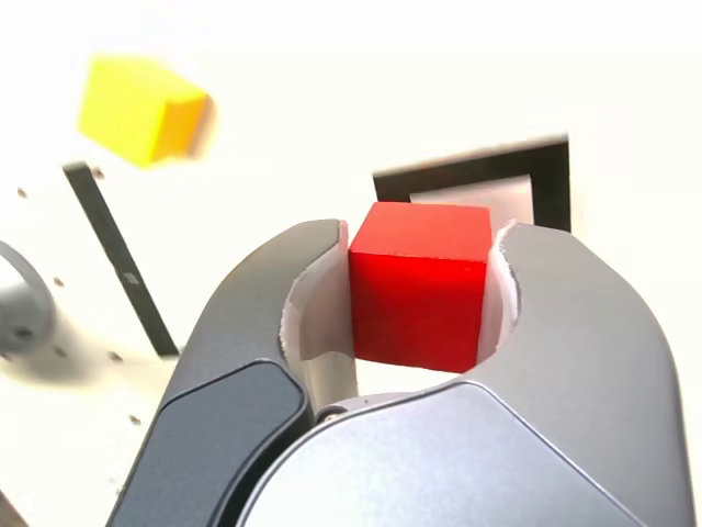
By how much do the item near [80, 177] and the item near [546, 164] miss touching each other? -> 6.8 inches.
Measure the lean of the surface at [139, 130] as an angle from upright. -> 89 degrees.
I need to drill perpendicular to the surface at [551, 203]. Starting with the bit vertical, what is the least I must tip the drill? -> 0 degrees.
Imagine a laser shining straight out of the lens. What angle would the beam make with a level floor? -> 62 degrees.
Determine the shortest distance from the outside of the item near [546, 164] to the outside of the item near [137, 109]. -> 3.8 inches.
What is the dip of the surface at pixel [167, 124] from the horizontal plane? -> 88 degrees.
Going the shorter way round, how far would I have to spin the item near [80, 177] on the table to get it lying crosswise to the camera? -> 76 degrees.
